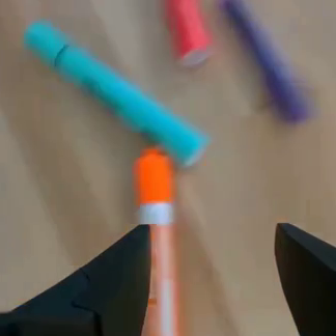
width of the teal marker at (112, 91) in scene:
18mm
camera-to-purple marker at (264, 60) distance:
181mm
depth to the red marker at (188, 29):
177mm
